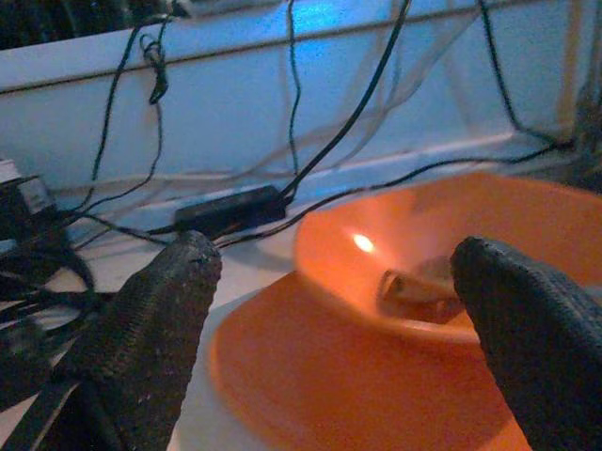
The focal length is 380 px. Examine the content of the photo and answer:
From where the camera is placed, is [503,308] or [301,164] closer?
[503,308]

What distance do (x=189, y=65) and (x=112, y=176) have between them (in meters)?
0.17

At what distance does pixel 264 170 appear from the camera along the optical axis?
19.29 inches

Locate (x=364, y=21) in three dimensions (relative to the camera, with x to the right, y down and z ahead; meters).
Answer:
(0.069, -0.239, 0.434)

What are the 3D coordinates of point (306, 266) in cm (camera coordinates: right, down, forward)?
(0.1, 2.2, 21.9)

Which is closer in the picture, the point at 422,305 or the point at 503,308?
the point at 503,308

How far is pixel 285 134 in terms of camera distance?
475mm

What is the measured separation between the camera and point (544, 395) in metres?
0.07

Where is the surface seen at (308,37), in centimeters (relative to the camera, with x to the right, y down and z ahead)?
(0.4, -22.0, 43.4)

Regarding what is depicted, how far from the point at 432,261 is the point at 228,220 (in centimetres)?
24.9

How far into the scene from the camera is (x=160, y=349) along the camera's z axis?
0.07m

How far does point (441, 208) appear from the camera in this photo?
30.3 cm

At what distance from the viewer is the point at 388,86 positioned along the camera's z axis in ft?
1.54

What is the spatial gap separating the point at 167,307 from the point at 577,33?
616mm

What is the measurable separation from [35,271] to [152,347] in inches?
16.09

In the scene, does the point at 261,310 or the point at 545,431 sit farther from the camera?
the point at 261,310

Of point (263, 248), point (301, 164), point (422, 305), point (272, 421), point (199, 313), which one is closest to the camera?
point (199, 313)

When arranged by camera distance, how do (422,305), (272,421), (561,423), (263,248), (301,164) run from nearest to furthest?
(561,423), (272,421), (422,305), (263,248), (301,164)

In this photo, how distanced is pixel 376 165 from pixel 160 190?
0.28m

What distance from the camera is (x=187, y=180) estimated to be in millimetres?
483

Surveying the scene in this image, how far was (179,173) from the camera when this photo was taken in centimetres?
48.2

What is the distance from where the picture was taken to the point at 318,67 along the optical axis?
44.7 centimetres

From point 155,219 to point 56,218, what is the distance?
109 millimetres
